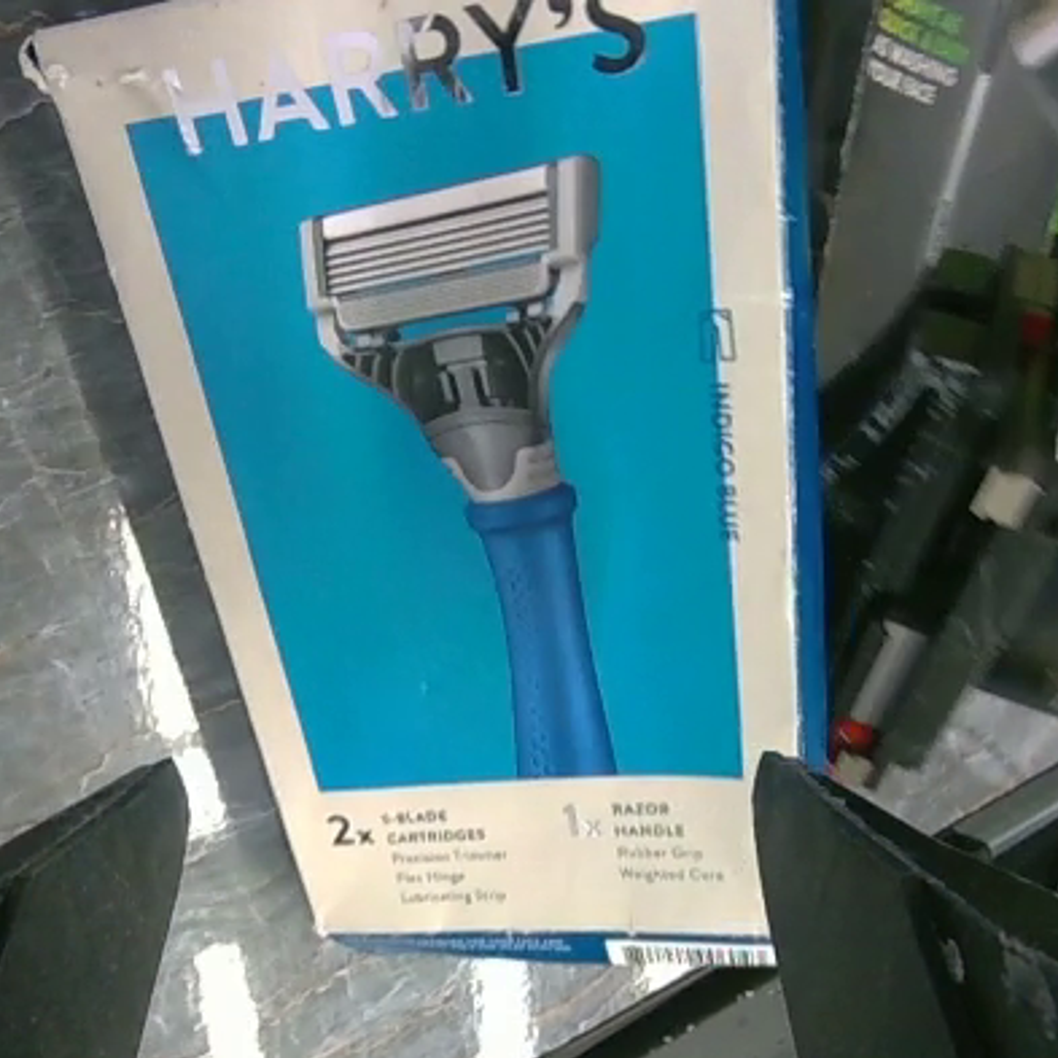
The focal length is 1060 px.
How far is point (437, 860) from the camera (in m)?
0.229
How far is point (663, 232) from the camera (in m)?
0.167
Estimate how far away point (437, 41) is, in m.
0.161
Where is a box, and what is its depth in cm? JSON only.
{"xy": [459, 262], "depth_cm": 17.6}
